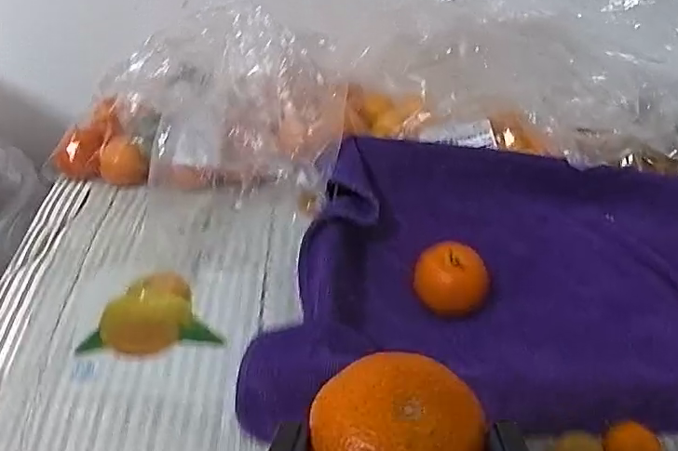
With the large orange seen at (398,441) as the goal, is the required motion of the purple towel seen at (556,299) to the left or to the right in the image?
left

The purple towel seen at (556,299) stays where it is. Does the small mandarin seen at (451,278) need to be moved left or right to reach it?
right

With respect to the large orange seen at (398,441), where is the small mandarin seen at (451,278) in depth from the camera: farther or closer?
farther

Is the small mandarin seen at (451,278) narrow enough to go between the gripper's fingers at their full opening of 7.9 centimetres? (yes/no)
yes

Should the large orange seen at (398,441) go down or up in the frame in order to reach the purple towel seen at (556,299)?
up

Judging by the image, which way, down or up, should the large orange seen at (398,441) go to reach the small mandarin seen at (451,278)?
up

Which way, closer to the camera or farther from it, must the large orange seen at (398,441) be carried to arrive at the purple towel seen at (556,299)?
farther

